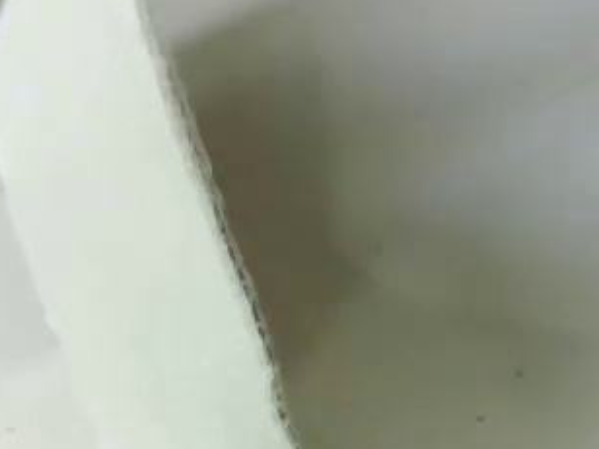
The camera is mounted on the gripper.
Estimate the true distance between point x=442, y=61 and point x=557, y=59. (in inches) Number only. 2
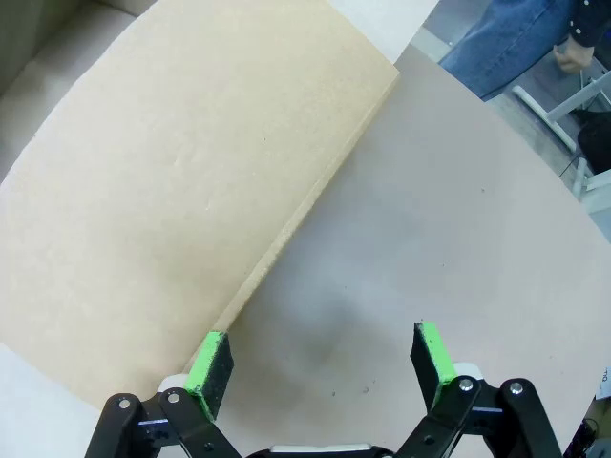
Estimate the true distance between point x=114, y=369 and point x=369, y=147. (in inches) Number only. 10
